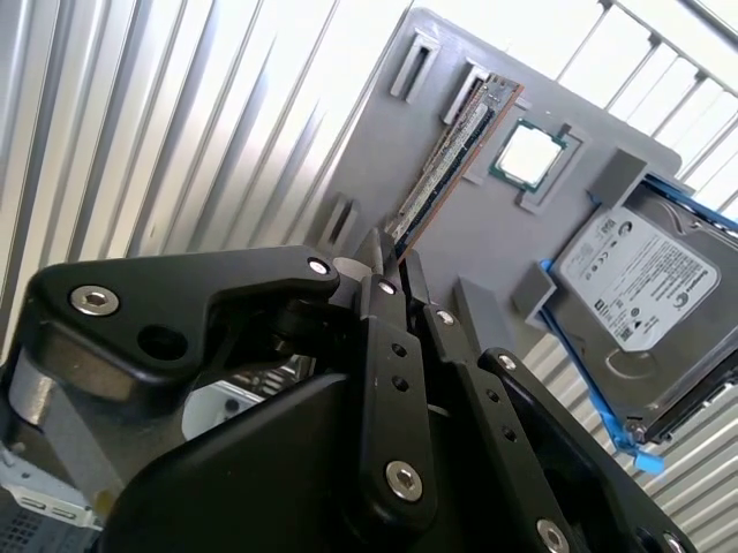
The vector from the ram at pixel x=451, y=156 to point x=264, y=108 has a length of 19.4 cm.
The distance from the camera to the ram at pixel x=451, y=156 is 14.0 cm.
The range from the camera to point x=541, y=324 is 32.2 cm.
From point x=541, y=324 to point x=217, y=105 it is 26.6 cm.
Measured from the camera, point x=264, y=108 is 29.5 cm away.
